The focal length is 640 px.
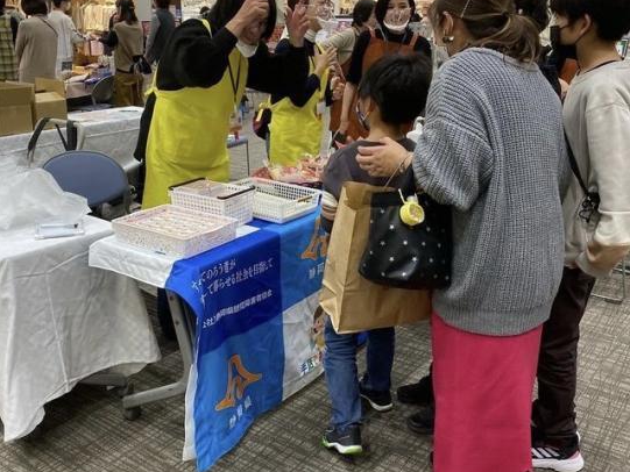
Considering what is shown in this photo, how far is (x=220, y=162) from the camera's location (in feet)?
7.90

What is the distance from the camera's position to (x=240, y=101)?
240 cm

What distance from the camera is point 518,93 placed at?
1273 millimetres

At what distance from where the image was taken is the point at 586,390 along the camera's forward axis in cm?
246

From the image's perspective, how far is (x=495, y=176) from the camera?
4.21ft

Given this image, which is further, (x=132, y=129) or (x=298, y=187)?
(x=132, y=129)

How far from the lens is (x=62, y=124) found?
131 inches

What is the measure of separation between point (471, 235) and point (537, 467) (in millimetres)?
1015

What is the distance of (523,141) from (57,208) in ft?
4.83

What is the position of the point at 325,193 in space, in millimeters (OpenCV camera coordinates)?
(29, -118, 1775)

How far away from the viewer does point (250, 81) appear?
2.44m

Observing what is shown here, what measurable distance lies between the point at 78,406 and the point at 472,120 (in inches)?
66.9

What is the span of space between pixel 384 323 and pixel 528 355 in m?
0.36

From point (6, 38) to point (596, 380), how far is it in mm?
5515

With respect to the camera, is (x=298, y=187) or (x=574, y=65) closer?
(x=298, y=187)

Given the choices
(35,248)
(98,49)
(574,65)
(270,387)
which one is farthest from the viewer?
(98,49)

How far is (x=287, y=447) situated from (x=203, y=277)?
27.4 inches

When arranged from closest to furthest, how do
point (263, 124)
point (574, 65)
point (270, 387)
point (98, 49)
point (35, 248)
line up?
1. point (35, 248)
2. point (270, 387)
3. point (574, 65)
4. point (263, 124)
5. point (98, 49)

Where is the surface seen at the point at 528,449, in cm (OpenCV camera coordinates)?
(50, 50, 152)

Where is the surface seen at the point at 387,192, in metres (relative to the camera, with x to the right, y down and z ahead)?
(0.16, -0.10, 1.43)

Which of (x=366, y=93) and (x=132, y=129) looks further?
(x=132, y=129)

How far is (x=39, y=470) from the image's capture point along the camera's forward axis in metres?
1.89

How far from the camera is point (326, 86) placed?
3.44 meters
